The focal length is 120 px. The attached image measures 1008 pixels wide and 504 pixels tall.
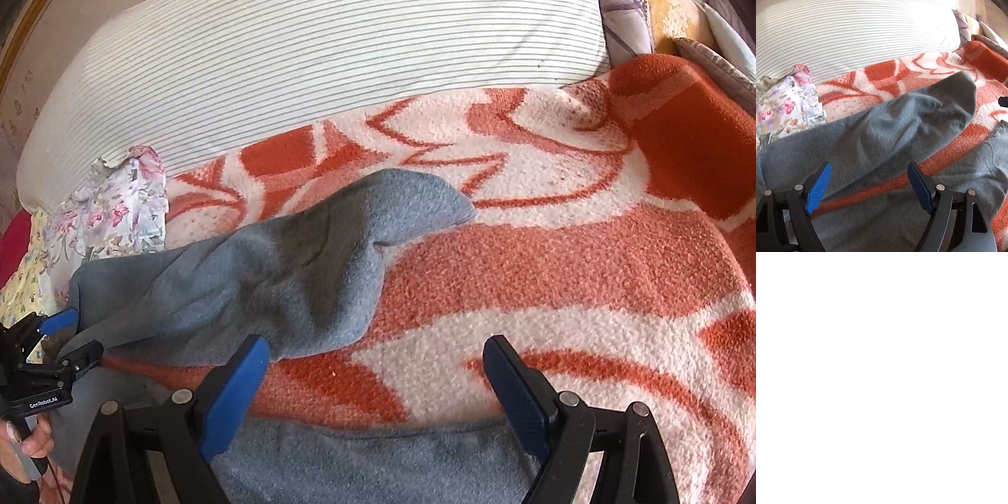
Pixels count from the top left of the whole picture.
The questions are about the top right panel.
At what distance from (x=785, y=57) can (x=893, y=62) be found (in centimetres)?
33.8

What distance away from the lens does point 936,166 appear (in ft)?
0.65

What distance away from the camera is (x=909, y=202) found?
0.16 meters

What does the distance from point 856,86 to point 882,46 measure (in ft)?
0.54

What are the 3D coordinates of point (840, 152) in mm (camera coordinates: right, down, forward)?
(-80, 50, 217)

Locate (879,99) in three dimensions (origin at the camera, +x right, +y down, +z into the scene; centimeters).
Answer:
(-0.7, -7.2, 32.1)

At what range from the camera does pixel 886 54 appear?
0.36 m

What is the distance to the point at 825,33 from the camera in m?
0.22

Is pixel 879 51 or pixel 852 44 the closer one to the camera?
pixel 852 44

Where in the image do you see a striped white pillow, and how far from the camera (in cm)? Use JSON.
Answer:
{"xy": [832, 39], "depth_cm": 24.4}

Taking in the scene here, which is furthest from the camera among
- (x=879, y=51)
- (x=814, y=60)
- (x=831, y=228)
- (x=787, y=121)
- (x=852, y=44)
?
(x=879, y=51)

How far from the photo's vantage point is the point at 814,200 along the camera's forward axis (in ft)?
0.20

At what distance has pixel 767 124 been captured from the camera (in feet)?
0.60

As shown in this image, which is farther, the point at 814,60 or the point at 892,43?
the point at 892,43

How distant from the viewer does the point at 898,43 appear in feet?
1.14

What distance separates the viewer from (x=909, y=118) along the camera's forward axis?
0.816 ft

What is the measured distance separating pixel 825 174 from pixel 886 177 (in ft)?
0.43

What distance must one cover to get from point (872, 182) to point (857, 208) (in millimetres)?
54
